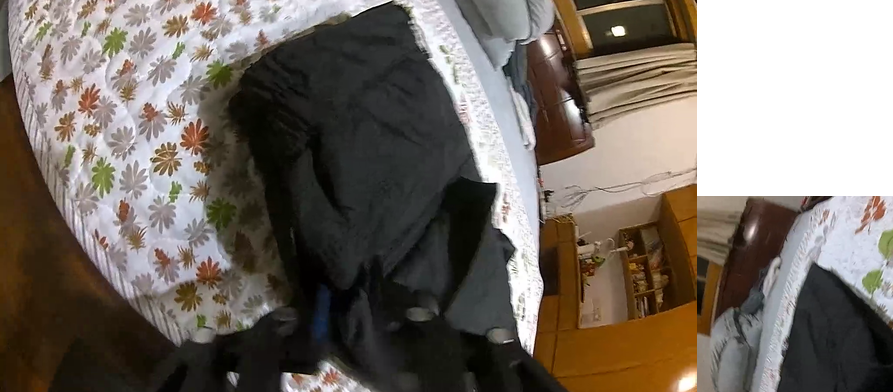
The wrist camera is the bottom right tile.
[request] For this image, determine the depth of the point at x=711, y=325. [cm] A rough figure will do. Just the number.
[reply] 234
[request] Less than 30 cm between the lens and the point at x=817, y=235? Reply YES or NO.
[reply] NO
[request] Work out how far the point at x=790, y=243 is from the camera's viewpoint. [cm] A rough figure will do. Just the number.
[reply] 138
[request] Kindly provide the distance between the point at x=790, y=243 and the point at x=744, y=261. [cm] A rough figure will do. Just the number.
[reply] 85
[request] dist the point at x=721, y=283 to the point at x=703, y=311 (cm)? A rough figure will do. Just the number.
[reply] 51
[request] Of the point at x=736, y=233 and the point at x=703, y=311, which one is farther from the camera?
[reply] point at x=703, y=311
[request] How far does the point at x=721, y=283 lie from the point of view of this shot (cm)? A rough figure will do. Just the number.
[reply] 214
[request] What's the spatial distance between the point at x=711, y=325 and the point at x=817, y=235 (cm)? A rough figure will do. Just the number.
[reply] 224
